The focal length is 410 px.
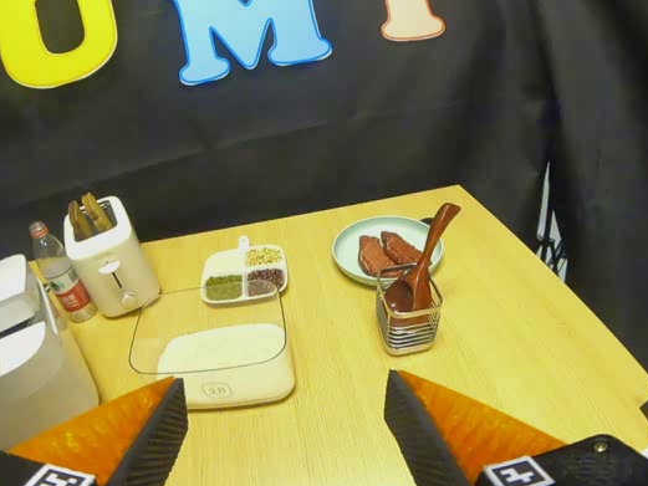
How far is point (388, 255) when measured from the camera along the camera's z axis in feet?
2.308

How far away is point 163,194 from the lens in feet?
2.859

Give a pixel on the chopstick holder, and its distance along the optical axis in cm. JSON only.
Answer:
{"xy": [409, 323], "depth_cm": 50.7}

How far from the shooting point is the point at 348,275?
2.222 ft

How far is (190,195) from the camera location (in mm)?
893

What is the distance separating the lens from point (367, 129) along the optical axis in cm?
91.3

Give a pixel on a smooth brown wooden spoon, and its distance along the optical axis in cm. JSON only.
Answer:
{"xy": [428, 250], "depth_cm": 51.3}

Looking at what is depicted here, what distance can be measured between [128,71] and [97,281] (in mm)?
504

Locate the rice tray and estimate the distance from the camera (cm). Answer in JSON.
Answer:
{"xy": [215, 356], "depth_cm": 55.1}

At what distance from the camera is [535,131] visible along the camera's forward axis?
35.03 inches

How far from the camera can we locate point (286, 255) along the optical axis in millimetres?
775

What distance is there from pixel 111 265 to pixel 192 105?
0.437 meters

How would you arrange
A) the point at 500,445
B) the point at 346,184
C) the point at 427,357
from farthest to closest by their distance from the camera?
the point at 346,184
the point at 427,357
the point at 500,445

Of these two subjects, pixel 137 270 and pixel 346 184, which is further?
pixel 346 184

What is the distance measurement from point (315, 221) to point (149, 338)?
447 millimetres

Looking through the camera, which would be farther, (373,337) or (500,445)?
(373,337)

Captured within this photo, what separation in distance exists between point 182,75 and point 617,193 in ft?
3.323

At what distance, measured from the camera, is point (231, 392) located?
465 mm

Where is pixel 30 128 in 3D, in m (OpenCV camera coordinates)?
(-0.649, -0.283, 0.682)

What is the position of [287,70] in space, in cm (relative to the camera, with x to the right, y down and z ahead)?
(-7.2, -42.8, 80.2)
